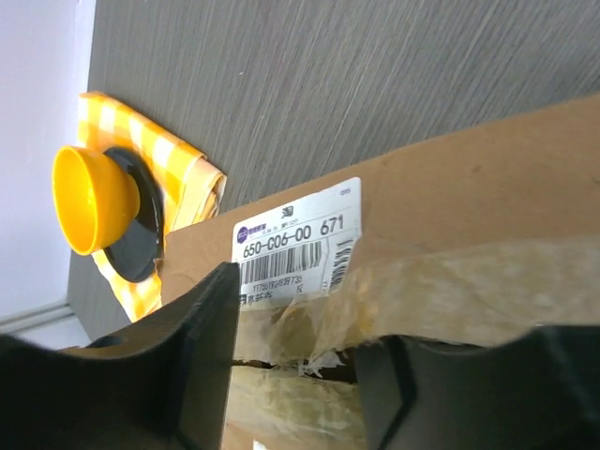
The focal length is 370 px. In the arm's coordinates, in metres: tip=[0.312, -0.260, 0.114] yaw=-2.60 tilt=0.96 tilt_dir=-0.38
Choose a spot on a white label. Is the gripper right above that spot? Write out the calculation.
White label: at (292, 250)
Going straight down, the gripper lands at: (292, 272)
Error right in the picture ≈ 0.010 m
Error up in the picture ≈ 0.013 m
Picture right, in the arm's axes = (cos(yaw), sin(yaw)) = (cos(-2.60), sin(-2.60)) = (-0.857, -0.516)
Picture up, in the arm's axes = (-sin(yaw), cos(yaw)) = (0.516, -0.857)
Move = error right · picture right + error up · picture up = 0.010 · (-0.857, -0.516) + 0.013 · (0.516, -0.857) = (-0.002, -0.016) m
Goal = tip + move = (0.312, -0.260) + (-0.002, -0.016) = (0.310, -0.276) m
Distance to move = √((-0.002)² + (-0.016)²) = 0.016 m
Lined up (within 0.02 m)? 0.016 < 0.02, so yes
